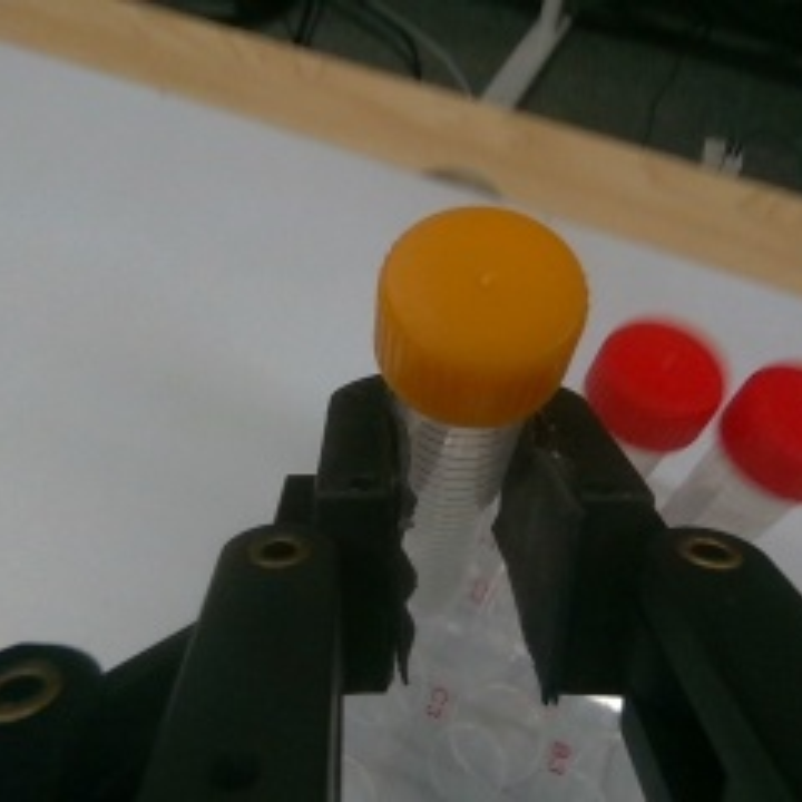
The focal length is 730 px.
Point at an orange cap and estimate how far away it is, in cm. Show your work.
Position in the image: (482, 319)
Edges: (481, 208), (481, 426)
Size in pixels = 426 − 208 = 218 px
True size ≈ 1.8 cm
Depth = focal length × true size / size in pixels = 730 × 1.8 / 218 = 6.0 cm
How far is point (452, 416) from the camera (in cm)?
6.1
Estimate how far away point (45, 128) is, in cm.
34.1
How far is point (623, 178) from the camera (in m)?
0.371
